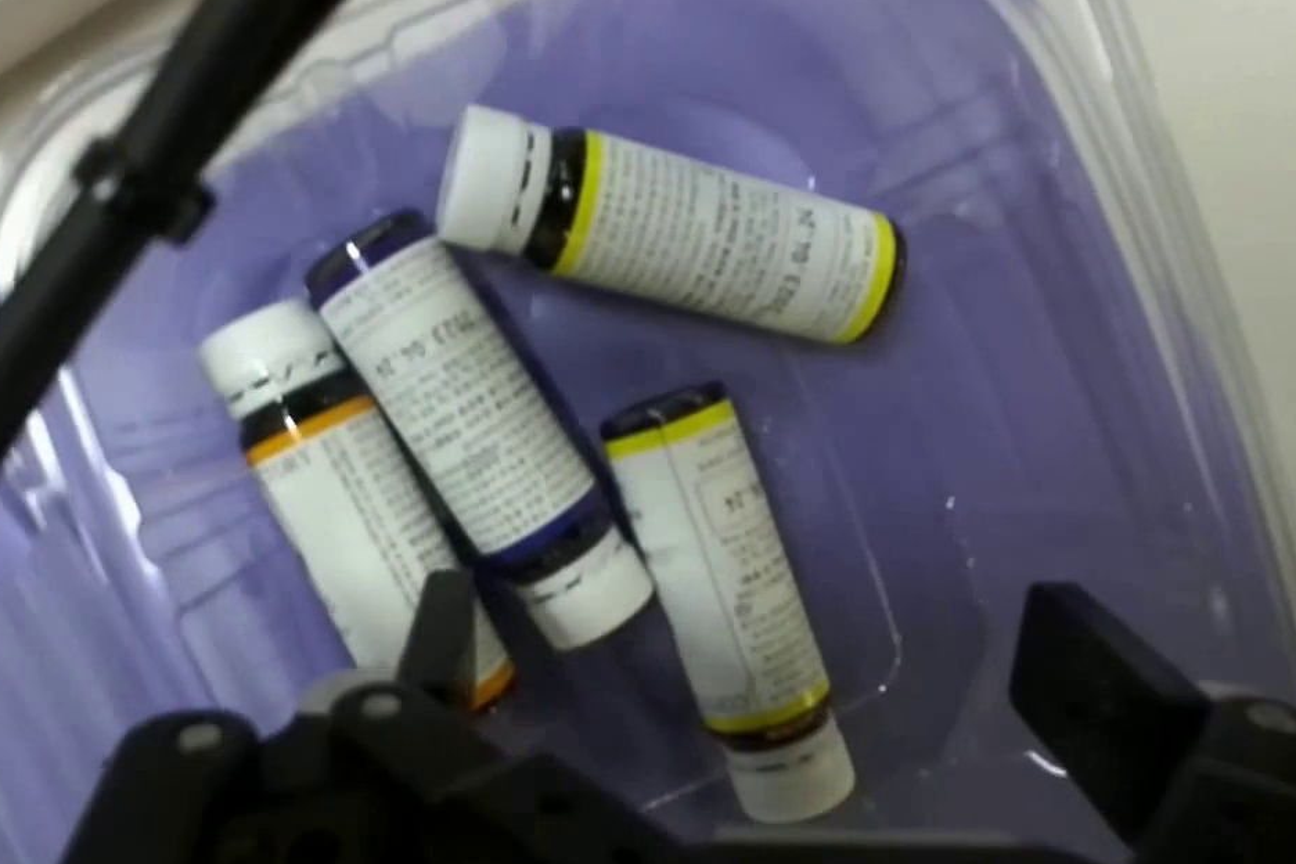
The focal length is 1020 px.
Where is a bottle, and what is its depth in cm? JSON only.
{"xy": [399, 306], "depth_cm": 16.6}
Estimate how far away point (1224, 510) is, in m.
0.212
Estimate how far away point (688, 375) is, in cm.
19.5
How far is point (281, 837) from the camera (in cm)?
11.1
